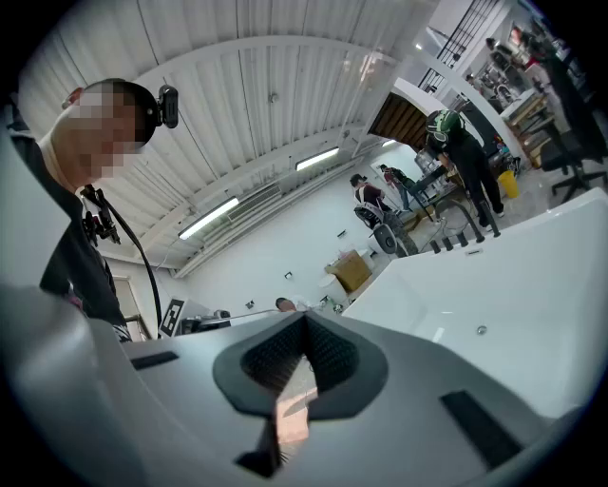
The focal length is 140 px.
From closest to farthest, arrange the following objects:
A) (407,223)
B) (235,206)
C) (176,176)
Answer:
(176,176) → (235,206) → (407,223)

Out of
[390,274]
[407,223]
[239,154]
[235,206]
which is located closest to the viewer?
[390,274]

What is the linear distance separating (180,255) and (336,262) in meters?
3.23

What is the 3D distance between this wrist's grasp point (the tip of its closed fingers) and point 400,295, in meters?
1.15

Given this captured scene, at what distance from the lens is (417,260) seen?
2.695 feet

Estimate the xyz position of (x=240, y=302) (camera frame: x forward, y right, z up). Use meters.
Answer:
(2.689, -1.327, -1.339)

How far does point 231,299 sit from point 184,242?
1472mm

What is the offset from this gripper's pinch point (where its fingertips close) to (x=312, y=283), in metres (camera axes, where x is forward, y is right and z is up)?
(2.856, 0.163, -0.912)

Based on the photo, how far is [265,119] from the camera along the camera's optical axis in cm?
145.8

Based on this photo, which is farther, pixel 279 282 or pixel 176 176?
pixel 279 282

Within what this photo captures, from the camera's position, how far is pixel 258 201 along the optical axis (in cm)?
265.9

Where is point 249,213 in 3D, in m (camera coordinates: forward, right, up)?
(2.701, -1.091, 0.493)

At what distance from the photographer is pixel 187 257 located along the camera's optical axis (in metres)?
2.65

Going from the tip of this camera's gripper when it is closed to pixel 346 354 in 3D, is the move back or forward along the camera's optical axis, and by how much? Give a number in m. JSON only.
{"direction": "back", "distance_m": 0.046}

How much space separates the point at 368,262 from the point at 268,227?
7.255 feet

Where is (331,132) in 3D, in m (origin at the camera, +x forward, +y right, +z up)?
(2.341, 0.501, 2.011)

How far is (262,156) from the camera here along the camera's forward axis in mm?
1980

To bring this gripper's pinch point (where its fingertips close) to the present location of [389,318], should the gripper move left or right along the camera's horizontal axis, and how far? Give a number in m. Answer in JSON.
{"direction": "right", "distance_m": 0.602}

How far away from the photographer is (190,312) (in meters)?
0.15

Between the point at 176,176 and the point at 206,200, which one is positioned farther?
the point at 206,200

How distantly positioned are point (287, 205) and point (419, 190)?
2739 mm

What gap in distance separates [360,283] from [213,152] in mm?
3041

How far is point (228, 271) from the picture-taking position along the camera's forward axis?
110.27 inches

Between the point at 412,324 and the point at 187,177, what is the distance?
105.52 inches

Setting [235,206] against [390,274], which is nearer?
[390,274]

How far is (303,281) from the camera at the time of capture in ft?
9.70

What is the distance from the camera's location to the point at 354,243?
3274 millimetres
